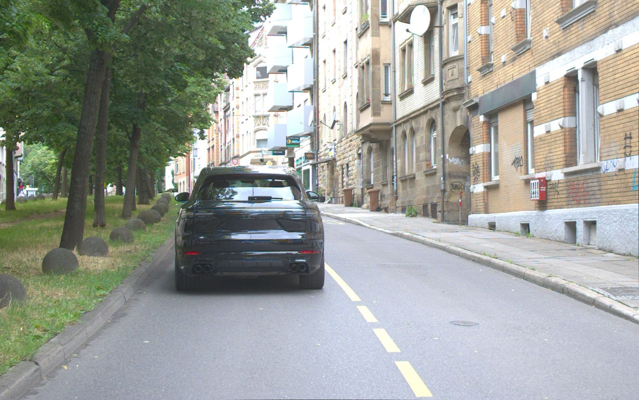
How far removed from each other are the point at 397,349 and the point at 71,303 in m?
3.93

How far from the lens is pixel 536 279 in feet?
57.3

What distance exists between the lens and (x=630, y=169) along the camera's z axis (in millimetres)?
20675

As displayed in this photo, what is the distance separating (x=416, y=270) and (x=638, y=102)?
16.9 ft

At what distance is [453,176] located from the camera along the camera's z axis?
3637cm

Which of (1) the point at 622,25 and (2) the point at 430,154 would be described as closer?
(1) the point at 622,25

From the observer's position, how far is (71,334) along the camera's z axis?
33.7 feet

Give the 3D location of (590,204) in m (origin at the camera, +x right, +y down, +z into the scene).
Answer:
(5.55, 0.17, 23.15)

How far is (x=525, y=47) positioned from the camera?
90.0 feet

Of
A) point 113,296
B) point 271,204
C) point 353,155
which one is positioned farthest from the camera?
point 353,155

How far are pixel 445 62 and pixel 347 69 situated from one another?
24947mm

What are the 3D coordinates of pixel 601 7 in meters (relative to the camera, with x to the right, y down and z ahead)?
(5.48, -3.60, 22.01)

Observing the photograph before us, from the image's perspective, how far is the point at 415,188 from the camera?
42976 millimetres

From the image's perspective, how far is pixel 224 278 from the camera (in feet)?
45.9

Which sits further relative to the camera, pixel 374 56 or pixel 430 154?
pixel 374 56

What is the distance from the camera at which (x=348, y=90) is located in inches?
2436

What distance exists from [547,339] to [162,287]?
255 inches

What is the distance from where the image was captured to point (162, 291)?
15.4 m

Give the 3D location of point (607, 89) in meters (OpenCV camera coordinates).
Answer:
(5.82, -2.12, 22.89)

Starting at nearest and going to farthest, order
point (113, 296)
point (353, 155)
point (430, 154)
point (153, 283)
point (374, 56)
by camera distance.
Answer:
point (113, 296), point (153, 283), point (430, 154), point (374, 56), point (353, 155)

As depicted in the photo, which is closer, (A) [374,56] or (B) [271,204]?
(B) [271,204]

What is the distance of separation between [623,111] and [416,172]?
2262cm

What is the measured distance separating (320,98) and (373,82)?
2570 centimetres
